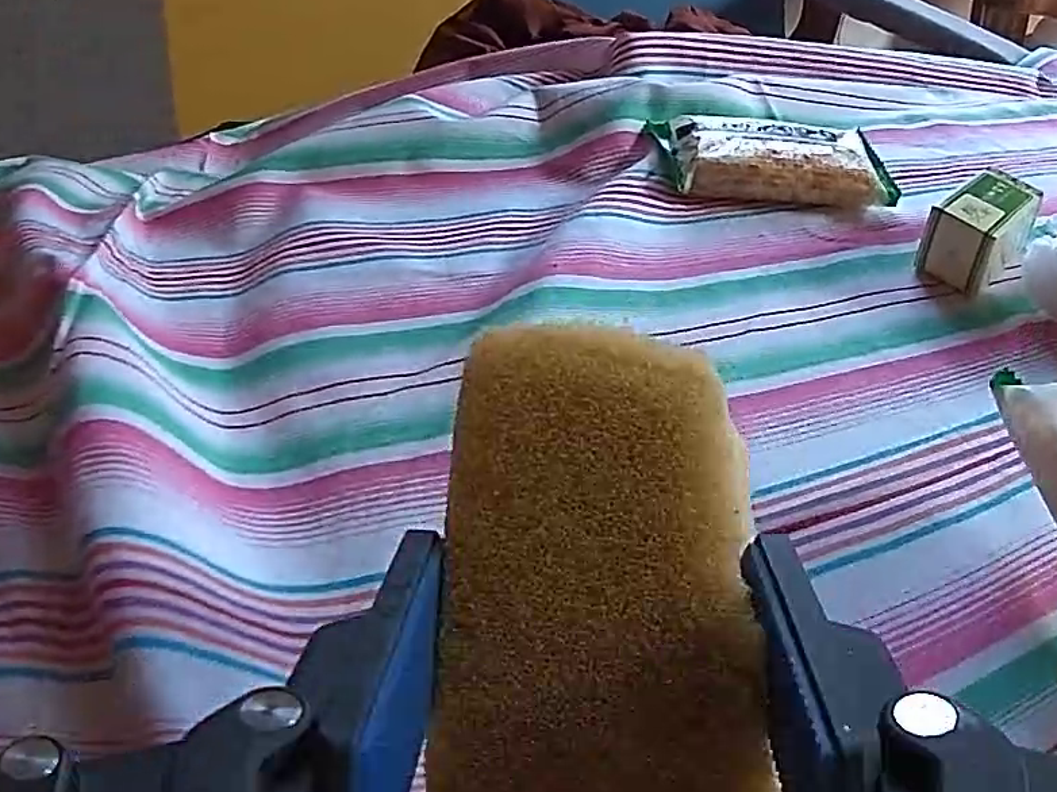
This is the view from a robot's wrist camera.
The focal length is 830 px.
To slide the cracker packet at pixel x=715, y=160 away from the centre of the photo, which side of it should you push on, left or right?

left

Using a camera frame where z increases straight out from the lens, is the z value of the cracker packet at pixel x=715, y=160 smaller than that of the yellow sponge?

no

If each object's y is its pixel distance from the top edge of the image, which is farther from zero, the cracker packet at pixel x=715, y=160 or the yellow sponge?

the yellow sponge

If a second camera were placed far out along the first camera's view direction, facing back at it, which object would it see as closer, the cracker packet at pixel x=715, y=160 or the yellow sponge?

the cracker packet

